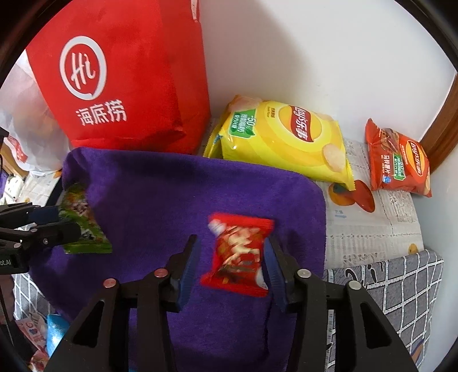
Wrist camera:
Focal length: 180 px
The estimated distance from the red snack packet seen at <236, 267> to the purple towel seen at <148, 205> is 116 millimeters.
